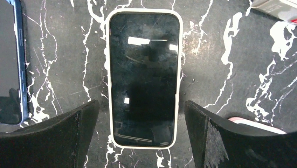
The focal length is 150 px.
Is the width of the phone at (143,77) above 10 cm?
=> No.
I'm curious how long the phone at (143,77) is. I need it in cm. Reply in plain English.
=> It comes to about 15.1 cm.
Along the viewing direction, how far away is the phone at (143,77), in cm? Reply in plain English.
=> Its depth is about 15.9 cm.
